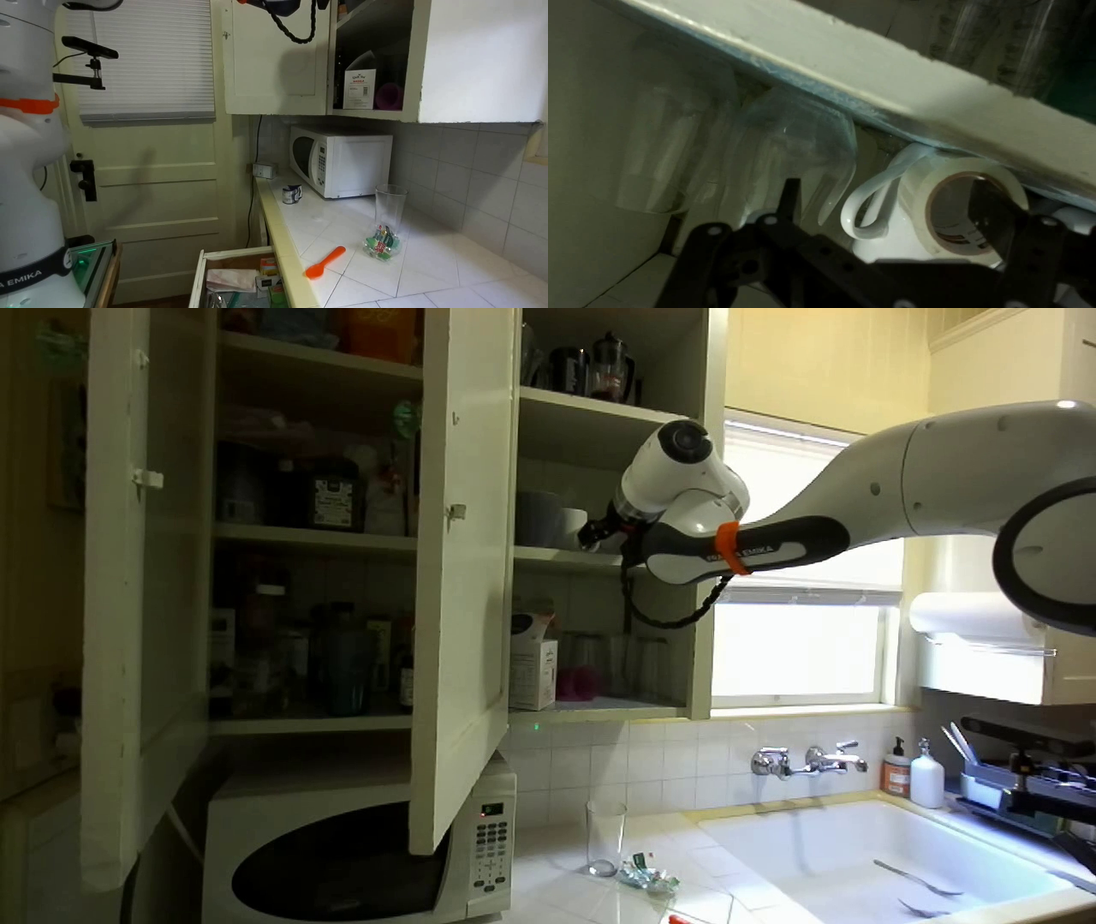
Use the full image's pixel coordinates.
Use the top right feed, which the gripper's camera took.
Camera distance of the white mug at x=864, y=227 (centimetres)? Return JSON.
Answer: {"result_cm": 22.0}
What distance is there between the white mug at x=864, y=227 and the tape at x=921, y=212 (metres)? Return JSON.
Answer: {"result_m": 0.064}
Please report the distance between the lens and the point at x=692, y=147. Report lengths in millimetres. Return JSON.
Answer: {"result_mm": 220}
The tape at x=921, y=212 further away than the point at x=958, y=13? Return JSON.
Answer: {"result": false}
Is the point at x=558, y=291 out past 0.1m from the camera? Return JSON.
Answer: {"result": true}
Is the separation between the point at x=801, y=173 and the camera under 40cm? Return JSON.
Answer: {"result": true}
